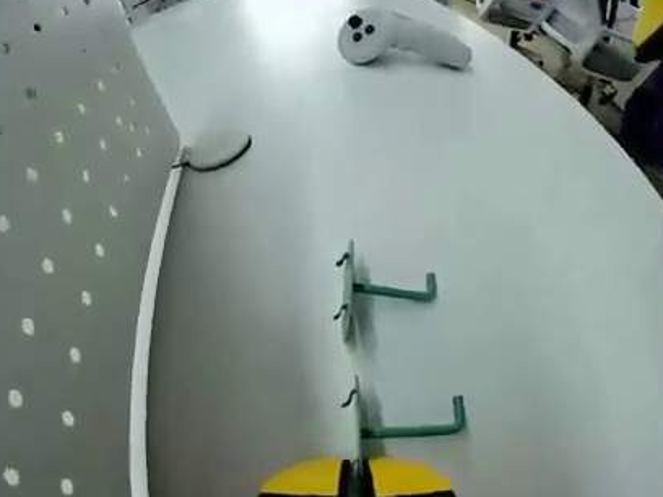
What's the additional depth of the white handheld controller at (398,41) compared with the white table at (558,307)? -> ~146 mm.
Which object, pixel (187,52) or pixel (515,203), has more distance to the camera? -> Pixel (187,52).
What is the distance between the camera and pixel (369,453)? -> ~114 mm.
Tell me which of pixel (244,112) and pixel (216,479) sits nearer to the lens. -> Pixel (216,479).
